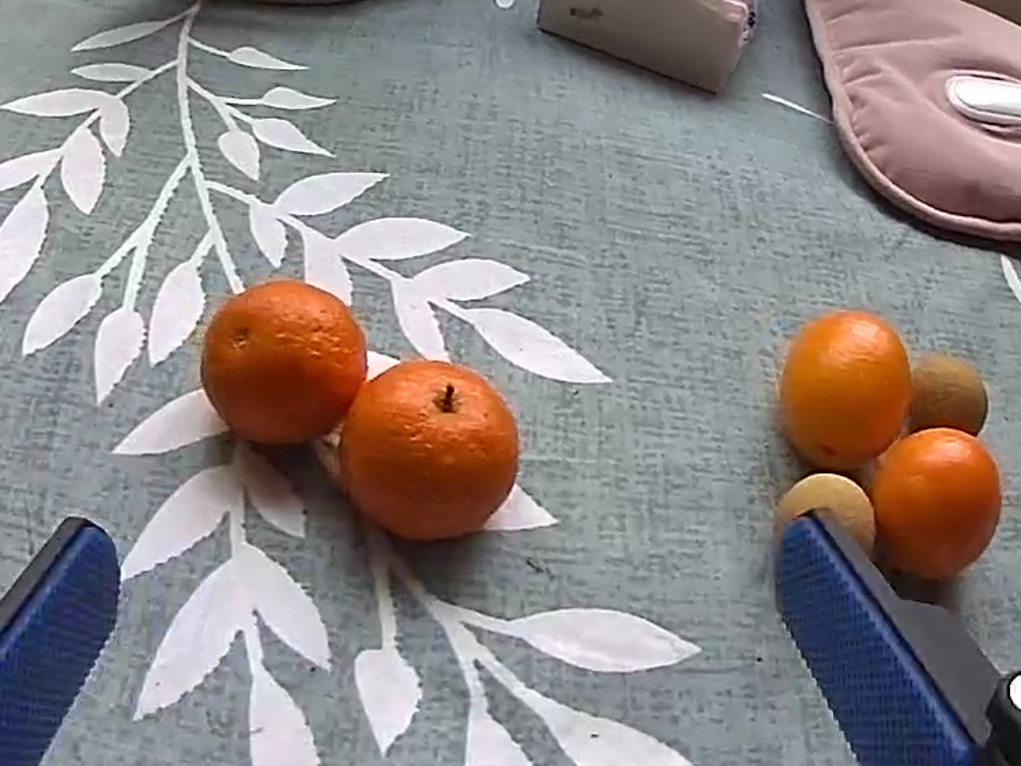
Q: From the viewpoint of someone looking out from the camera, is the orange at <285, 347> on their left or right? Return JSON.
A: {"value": "left"}
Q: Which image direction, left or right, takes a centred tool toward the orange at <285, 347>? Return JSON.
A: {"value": "left"}
